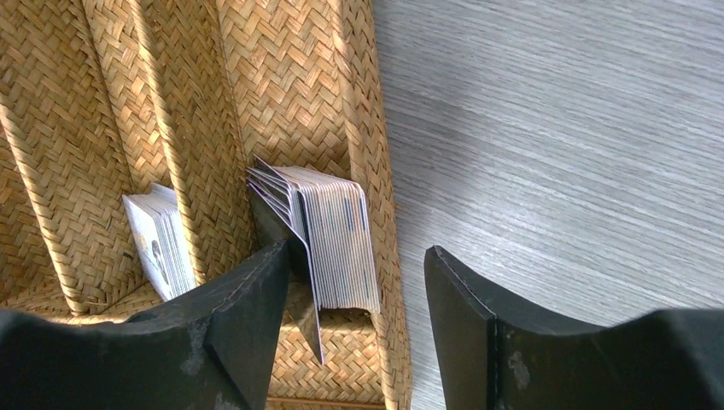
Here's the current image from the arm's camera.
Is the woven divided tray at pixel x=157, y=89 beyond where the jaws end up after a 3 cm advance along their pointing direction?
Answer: Yes.
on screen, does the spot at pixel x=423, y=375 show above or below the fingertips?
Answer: Below.
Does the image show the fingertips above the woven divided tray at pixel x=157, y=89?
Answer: No.
